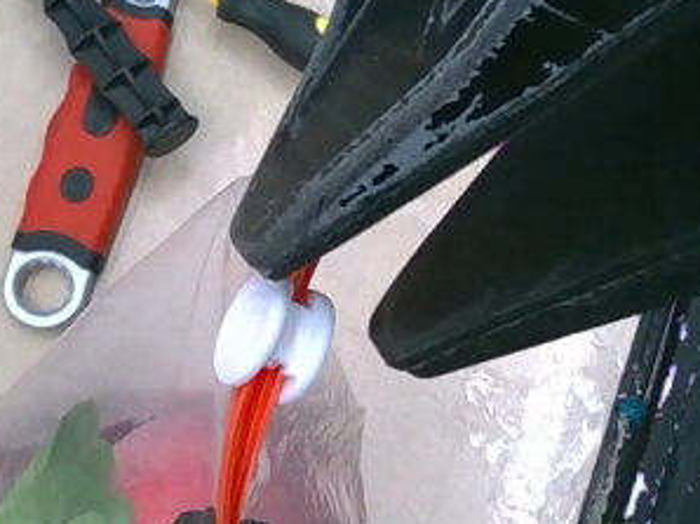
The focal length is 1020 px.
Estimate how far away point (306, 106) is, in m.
0.117
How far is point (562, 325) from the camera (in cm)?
11.8
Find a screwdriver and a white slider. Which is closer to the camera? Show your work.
Screwdriver: at (283, 24), depth ≈ 39.0 cm
White slider: at (276, 332), depth ≈ 12.9 cm
Depths: 12.9 < 39.0
Closer: white slider
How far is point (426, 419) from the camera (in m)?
0.388
